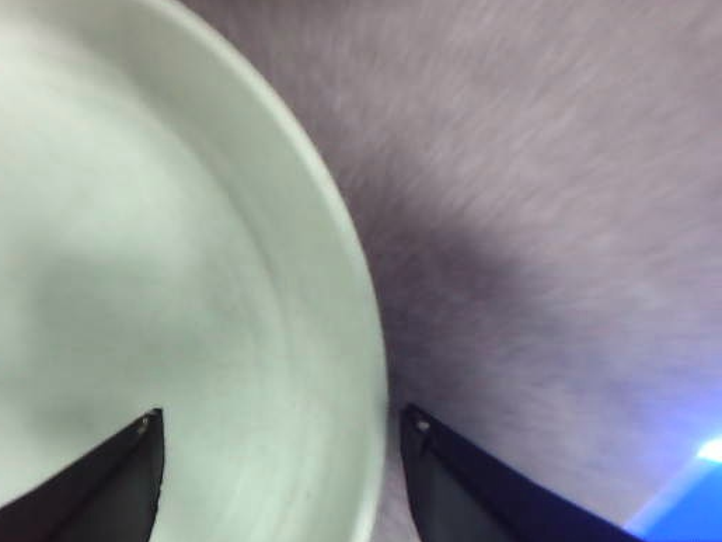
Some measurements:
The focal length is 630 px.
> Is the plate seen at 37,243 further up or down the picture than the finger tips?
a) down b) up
b)
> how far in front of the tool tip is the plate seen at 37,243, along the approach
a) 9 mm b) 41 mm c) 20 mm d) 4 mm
b)
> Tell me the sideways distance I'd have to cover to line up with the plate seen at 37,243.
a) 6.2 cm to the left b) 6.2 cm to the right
a)
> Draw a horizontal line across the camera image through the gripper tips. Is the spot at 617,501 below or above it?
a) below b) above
a)
